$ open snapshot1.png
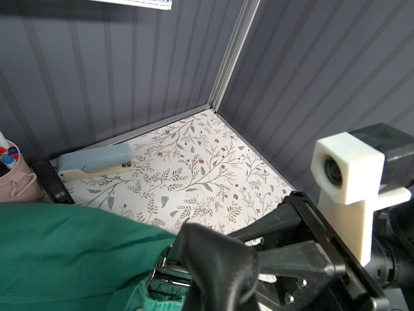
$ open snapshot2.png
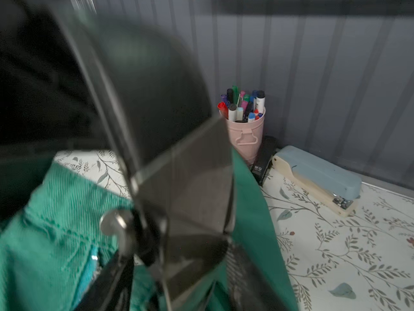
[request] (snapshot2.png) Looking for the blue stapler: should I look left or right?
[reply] right
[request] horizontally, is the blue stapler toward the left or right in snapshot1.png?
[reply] left
